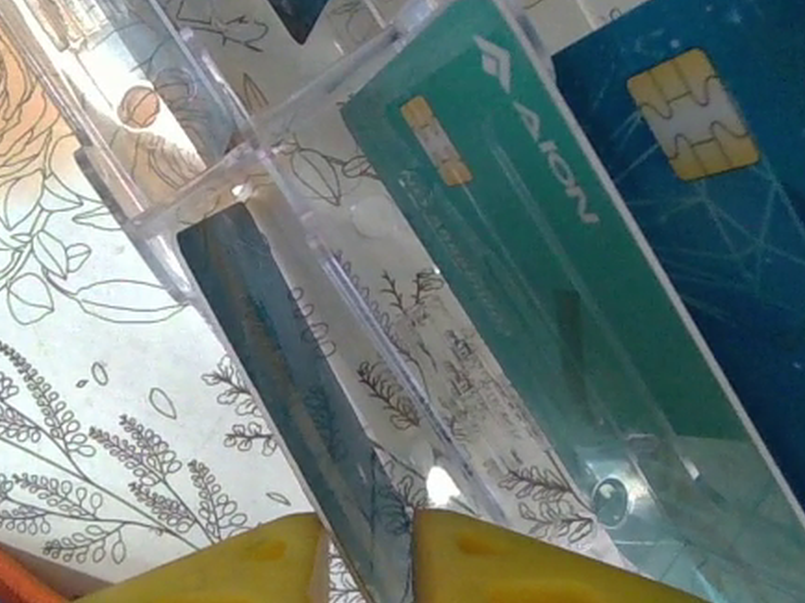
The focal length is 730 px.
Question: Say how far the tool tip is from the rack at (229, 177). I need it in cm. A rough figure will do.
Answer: Approx. 7 cm.

